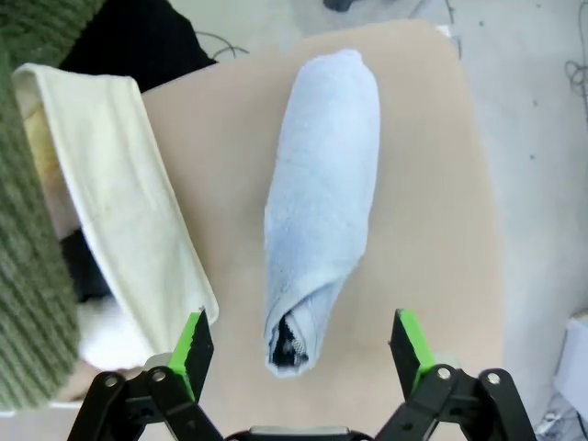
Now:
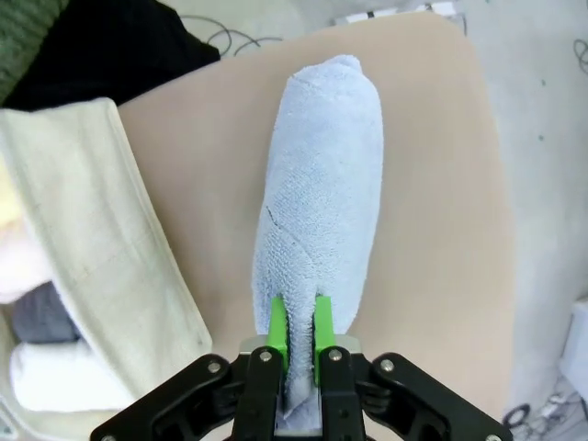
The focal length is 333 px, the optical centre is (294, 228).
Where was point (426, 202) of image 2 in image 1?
[416, 186]
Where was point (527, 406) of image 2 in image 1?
hidden
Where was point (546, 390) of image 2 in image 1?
[541, 407]
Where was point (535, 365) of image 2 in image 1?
[528, 382]
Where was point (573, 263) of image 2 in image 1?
[566, 280]
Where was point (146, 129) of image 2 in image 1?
[167, 114]
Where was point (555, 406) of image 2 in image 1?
[551, 423]
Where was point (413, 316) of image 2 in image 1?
[406, 295]
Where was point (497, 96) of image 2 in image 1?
[489, 116]
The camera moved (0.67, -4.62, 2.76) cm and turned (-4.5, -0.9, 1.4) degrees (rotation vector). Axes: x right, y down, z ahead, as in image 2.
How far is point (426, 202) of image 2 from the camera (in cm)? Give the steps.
In image 1: (416, 186)
Lens distortion: too large to triangulate
Estimated depth ≈ 27.9 cm
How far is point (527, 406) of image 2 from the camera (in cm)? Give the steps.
In image 1: hidden, so can't triangulate
Estimated depth ≈ 152.7 cm
